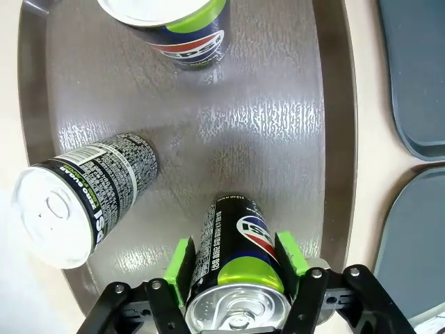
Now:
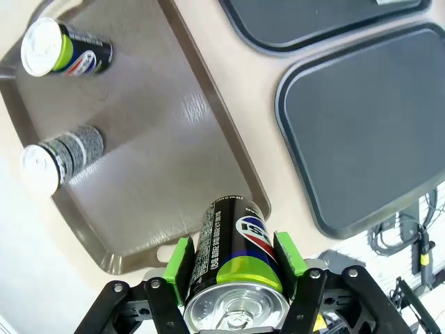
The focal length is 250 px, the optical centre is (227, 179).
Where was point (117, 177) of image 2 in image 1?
[153, 228]
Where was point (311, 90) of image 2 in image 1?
[421, 202]
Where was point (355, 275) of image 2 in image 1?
on the gripper
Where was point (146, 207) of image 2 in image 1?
hidden
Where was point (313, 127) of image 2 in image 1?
[405, 240]
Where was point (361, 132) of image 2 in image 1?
[434, 252]
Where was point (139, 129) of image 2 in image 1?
[217, 179]
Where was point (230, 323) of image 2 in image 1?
moved
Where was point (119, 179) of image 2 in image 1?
[156, 232]
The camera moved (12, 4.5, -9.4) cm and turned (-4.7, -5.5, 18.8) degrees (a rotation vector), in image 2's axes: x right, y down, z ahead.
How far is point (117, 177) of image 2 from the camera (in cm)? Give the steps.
Same point in image 1: (153, 228)
Lens distortion: too large to triangulate
Depth ≈ 32.4 cm
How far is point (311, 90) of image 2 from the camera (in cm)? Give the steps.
Same point in image 1: (421, 202)
Lens distortion: too large to triangulate
Depth ≈ 28.6 cm
